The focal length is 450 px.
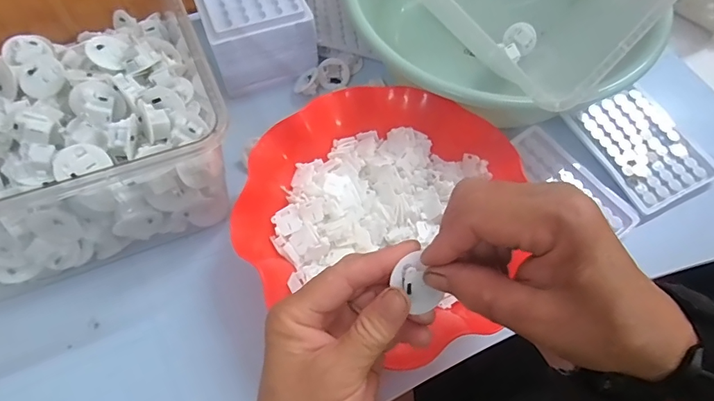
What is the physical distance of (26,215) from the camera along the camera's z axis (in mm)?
321

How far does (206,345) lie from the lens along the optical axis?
0.357 meters

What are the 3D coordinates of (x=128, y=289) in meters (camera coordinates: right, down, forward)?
(-0.184, 0.072, 0.370)

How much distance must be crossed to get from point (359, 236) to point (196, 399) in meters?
0.170

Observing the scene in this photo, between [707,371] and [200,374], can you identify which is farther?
[200,374]

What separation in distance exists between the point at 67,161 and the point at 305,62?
0.779 ft

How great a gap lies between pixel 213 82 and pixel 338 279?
157mm

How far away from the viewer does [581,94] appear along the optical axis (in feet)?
1.064

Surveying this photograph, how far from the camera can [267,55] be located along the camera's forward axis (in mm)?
433

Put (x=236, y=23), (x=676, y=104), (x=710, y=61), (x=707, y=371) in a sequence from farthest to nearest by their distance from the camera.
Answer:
(x=710, y=61)
(x=676, y=104)
(x=236, y=23)
(x=707, y=371)

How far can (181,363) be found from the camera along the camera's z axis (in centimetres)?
35.0

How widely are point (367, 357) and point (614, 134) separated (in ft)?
1.148

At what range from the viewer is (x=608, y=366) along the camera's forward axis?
0.606 ft

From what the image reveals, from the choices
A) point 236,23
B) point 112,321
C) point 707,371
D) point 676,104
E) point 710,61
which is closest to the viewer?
point 707,371

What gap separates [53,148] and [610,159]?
1.519 feet

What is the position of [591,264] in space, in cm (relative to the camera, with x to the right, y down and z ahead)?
(9.4, 2.6, 17.4)

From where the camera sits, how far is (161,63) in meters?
0.365

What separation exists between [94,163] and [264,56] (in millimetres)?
190

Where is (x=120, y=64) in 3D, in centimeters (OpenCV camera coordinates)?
(-18.3, -10.6, 35.5)

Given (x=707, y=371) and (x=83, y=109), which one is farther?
(x=83, y=109)

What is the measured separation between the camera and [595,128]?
0.426 metres

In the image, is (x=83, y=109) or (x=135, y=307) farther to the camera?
(x=135, y=307)

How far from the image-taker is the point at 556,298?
181 millimetres
